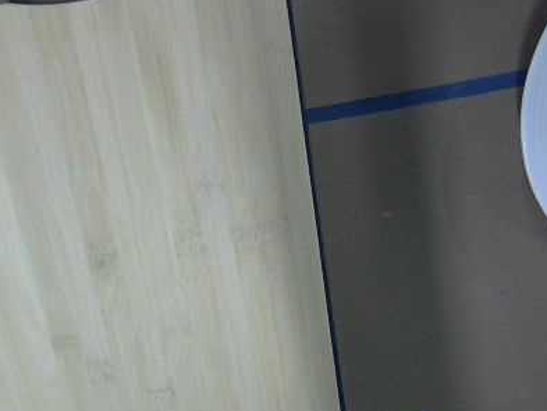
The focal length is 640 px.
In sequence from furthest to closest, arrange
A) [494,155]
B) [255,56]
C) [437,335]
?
[437,335] > [494,155] > [255,56]

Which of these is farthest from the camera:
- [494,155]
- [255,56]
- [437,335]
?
[437,335]

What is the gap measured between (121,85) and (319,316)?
0.659 feet

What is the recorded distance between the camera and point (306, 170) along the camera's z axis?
417mm

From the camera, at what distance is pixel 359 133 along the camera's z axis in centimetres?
42.0

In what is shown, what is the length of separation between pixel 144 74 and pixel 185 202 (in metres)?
0.084

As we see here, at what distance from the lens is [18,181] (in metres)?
0.405

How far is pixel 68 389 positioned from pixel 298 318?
0.167m

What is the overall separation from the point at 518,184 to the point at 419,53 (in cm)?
11.3

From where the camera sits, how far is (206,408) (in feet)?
1.495

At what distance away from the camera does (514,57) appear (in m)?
0.413

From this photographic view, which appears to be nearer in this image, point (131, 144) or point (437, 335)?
point (131, 144)

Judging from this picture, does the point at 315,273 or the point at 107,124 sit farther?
the point at 315,273

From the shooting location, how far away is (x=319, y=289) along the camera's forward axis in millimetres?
439

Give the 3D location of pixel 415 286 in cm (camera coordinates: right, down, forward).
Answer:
(10.0, 5.7, 45.1)

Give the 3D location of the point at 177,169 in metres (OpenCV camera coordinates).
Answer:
(-0.061, -0.023, 0.410)

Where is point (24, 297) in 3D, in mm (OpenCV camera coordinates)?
(-165, 61, 425)

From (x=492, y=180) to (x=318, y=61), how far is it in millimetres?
142

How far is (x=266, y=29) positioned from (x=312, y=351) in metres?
0.219

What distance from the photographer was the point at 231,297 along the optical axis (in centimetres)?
43.5

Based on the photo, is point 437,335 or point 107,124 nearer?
point 107,124

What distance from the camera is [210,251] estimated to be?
1.395 ft

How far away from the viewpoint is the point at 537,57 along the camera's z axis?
390mm
